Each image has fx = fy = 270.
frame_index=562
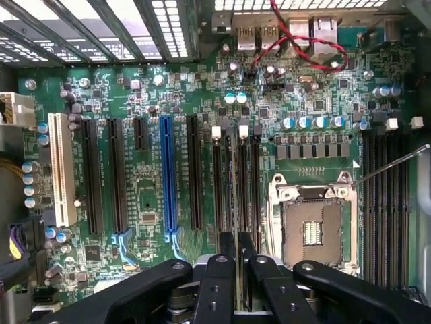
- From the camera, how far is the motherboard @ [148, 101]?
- I'd say 8.3 in.
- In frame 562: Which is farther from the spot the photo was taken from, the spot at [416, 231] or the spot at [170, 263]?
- The spot at [416, 231] is deeper.
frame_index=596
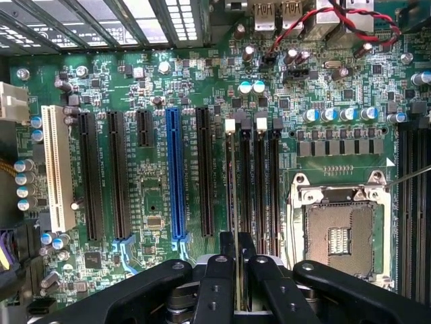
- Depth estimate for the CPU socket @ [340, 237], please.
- Roughly 7.6 in.
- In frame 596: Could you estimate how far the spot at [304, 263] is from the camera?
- 4.2 in.
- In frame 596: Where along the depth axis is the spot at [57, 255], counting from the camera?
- Depth: 7.7 in.
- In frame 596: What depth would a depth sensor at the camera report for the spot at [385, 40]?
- It's about 7.2 in away.
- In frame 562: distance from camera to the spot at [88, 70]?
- 8.2 in.
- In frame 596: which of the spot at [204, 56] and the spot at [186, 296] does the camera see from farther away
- It would be the spot at [204, 56].
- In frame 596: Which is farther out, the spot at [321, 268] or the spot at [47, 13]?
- The spot at [47, 13], it's more distant.
